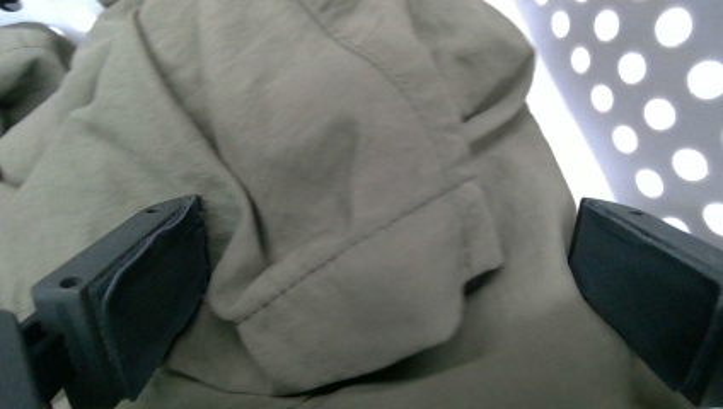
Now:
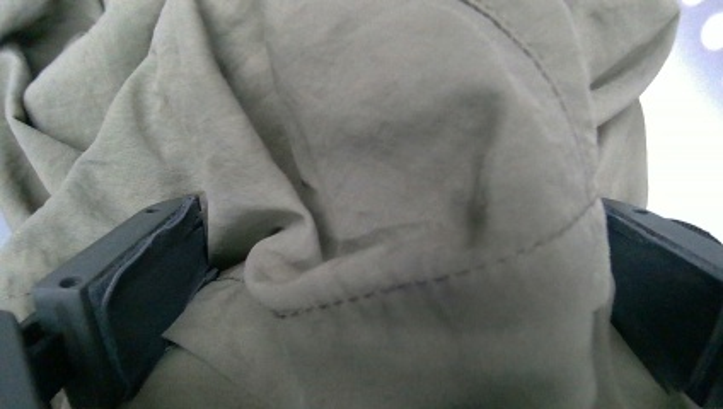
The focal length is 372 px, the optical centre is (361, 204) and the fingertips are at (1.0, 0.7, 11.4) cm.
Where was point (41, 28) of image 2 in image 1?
[17, 96]
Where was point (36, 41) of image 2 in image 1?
[14, 106]
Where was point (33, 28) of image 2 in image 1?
[10, 96]
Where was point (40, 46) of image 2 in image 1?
[16, 109]
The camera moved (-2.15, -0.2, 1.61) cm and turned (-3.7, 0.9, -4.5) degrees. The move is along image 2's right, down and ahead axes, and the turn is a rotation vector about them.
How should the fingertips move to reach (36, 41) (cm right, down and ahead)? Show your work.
In image 1: (14, 106)
Lens distortion: small, but the parallax is too slight for a reliable depth
Depth by eye ≈ 12.7 cm
Right of the camera = (x - centre x) · depth / focal length = (36 - 361) · 12.7 / 372 = -11.1 cm
Down from the camera = (y - centre y) · depth / focal length = (41 - 204) · 12.7 / 372 = -5.6 cm
From the fingertips = (right, down, depth) - fingertips = (-11.1, -5.6, 12.7) - (1.0, 0.7, 11.4) = (-12.1, -6.3, 1.3) cm
Is that point where the fingertips would close? no
